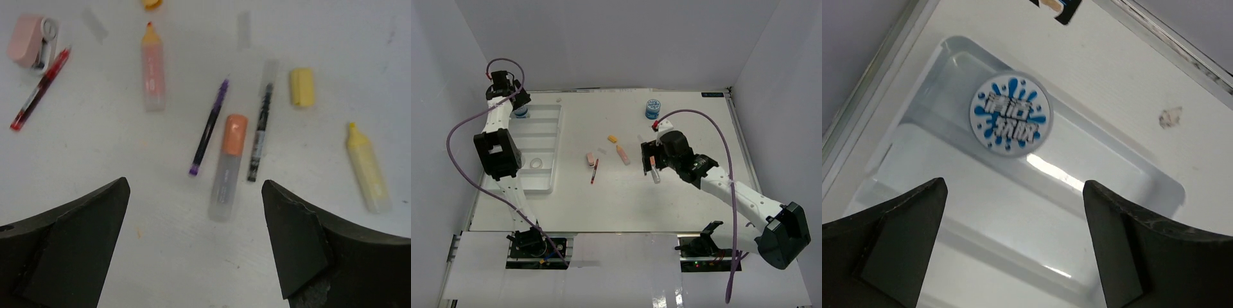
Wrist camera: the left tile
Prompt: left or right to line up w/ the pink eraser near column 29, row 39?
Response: left

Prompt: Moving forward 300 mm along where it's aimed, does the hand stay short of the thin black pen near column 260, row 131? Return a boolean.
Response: False

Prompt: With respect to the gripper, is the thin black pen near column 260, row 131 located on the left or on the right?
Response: right

